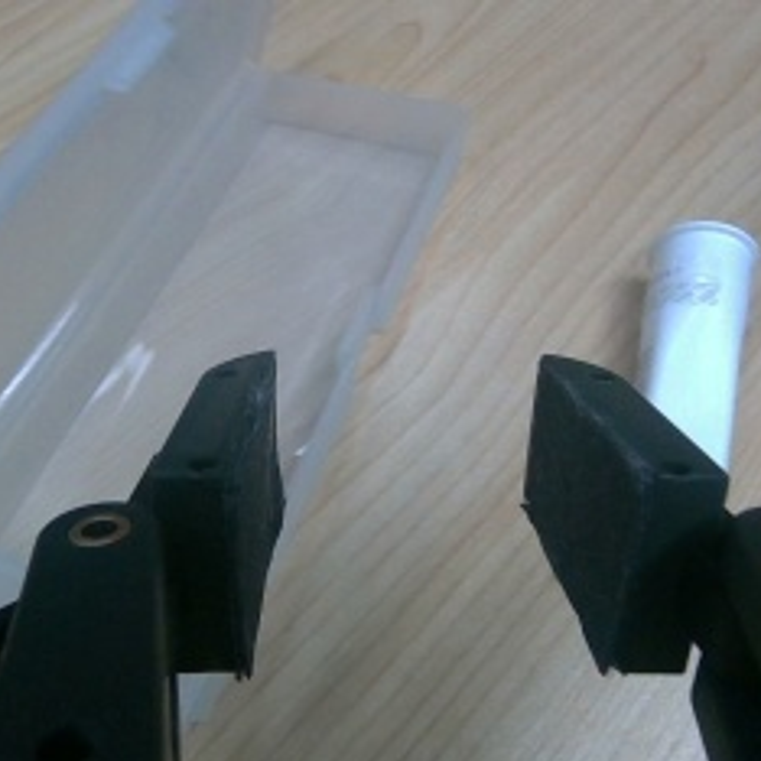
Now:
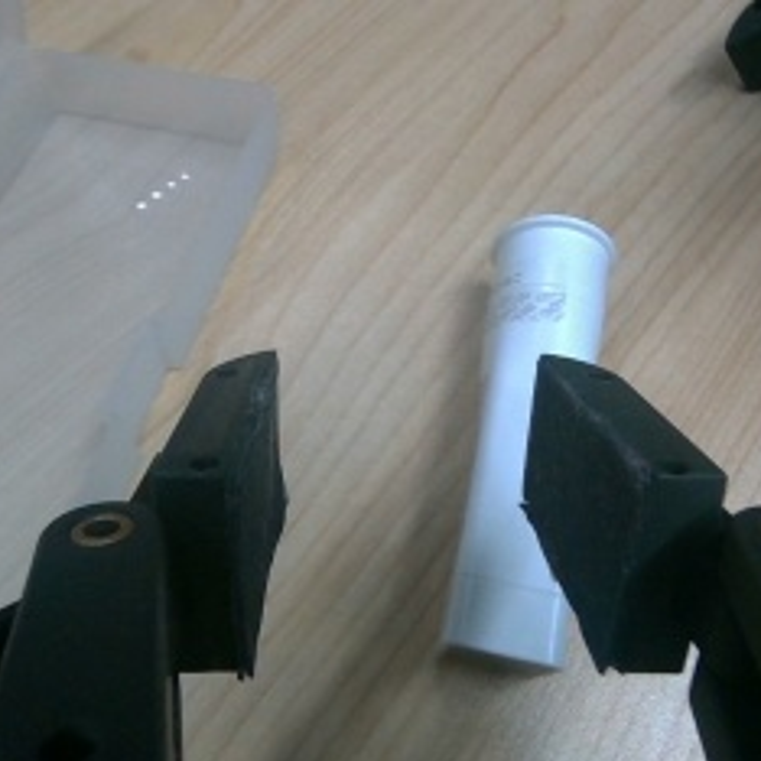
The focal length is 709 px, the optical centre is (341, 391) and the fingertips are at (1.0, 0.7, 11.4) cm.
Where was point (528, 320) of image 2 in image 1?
[687, 303]
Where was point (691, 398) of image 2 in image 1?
out of view
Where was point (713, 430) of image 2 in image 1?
out of view
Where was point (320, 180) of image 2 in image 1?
[493, 188]
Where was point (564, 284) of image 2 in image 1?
[718, 276]
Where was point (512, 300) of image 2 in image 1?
[672, 288]
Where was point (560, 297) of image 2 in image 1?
[715, 287]
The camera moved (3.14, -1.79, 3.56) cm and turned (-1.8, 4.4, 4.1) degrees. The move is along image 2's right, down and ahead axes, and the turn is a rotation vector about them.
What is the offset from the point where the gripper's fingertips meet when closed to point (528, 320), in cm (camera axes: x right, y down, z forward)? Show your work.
In image 1: (687, 303)
Lens distortion: small
Without the rotation = (687, 303) rotated by (1.8, -4.4, -4.1) degrees = (616, 262)
Shift in x = 616 − 528 = 88 px
Pixels from centre = 616 − 341 = 275 px
Depth = (focal length × move right − pixels from centre × move ahead) / shift = (709 × 3.14 − 275 × 3.56) / 88 = (2226.26 − 979) / 88 = 1247.26 / 88 = 14.2 cm
Right of the camera = (x − centre x) × depth / focal length = (528 − 341) × 14.2 / 709 = 3.7 cm
Down from the camera = (y − centre y) × depth / focal length = (320 − 391) × 14.2 / 709 = -1.4 cm
Offset = (right, down, depth) − fingertips = (3.7, -1.4, 14.2) − (1.0, 0.7, 11.4) = (2.7, -2.1, 2.8) cm
Between the fingers? no
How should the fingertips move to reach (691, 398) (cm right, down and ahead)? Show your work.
In image 1: out of view, so can't triangulate
Depth ≈ 15.5 cm
Right of the camera = (x − centre x) × depth / focal length = (691 − 341) × 15.5 / 709 = 7.7 cm
Down from the camera = (y − centre y) × depth / focal length = (398 − 391) × 15.5 / 709 = 0.2 cm
Offset = (right, down, depth) − fingertips = (7.7, 0.2, 15.5) − (1.0, 0.7, 11.4) = (6.7, -0.5, 4.1) cm
Between the fingers? no
